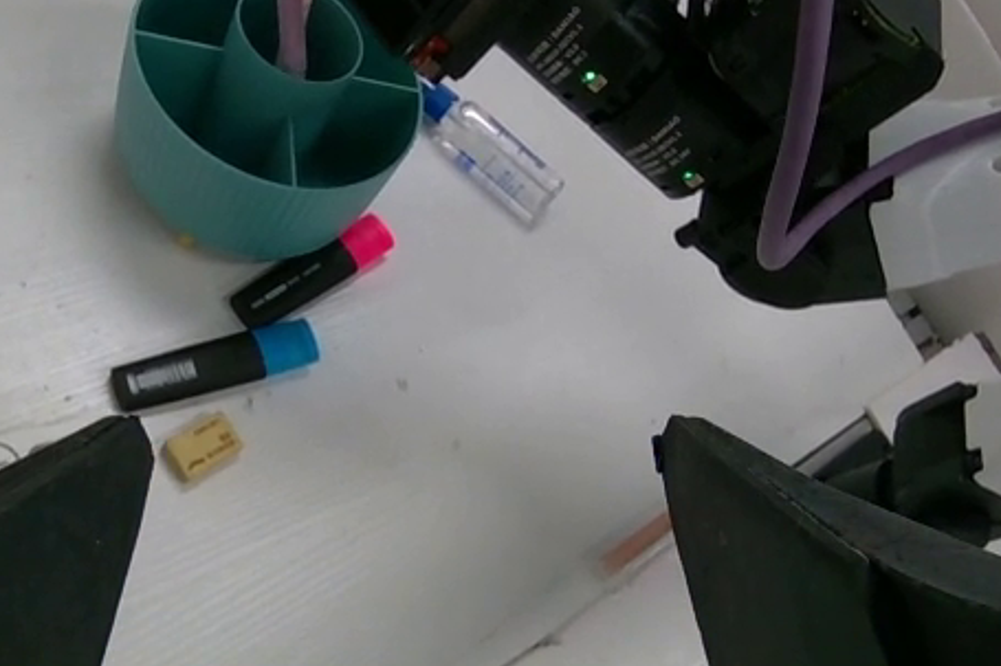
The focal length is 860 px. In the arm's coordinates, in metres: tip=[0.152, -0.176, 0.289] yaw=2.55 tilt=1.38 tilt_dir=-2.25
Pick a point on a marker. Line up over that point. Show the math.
Marker: at (302, 280)
Spot straight below the gripper: (159, 641)
Offset right in the picture ≈ 0.049 m
Offset up in the picture ≈ 0.189 m
Picture right, in the arm's axes = (cos(yaw), sin(yaw)) = (cos(2.55), sin(2.55)) = (-0.830, 0.558)
Picture up, in the arm's axes = (-sin(yaw), cos(yaw)) = (-0.558, -0.830)
Move = offset right × picture right + offset up × picture up = 0.049 × (-0.830, 0.558) + 0.189 × (-0.558, -0.830) = (-0.146, -0.130) m
Goal = tip + move = (0.152, -0.176) + (-0.146, -0.130) = (0.006, -0.306) m
Distance to move = √((-0.146)² + (-0.130)²) = 0.195 m
Lined up before moving (within 0.02 m)? 0.195 ≥ 0.02, so no
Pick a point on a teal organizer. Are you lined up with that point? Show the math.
Teal organizer: at (207, 170)
Spot straight below the gripper: (159, 641)
Offset right in the picture ≈ -0.017 m, ignoring height (the point only appears right of the landing spot because of the viewpoint)
Offset up in the picture ≈ 0.194 m
Picture right, in the arm's axes = (cos(yaw), sin(yaw)) = (cos(2.55), sin(2.55)) = (-0.830, 0.558)
Picture up, in the arm's axes = (-sin(yaw), cos(yaw)) = (-0.558, -0.830)
Move = offset right × picture right + offset up × picture up = -0.017 × (-0.830, 0.558) + 0.194 × (-0.558, -0.830) = (-0.094, -0.171) m
Goal = tip + move = (0.152, -0.176) + (-0.094, -0.171) = (0.058, -0.347) m
Distance to move = √((-0.094)² + (-0.171)²) = 0.195 m
Lined up (within 0.02 m)? 0.195 ≥ 0.02, so no
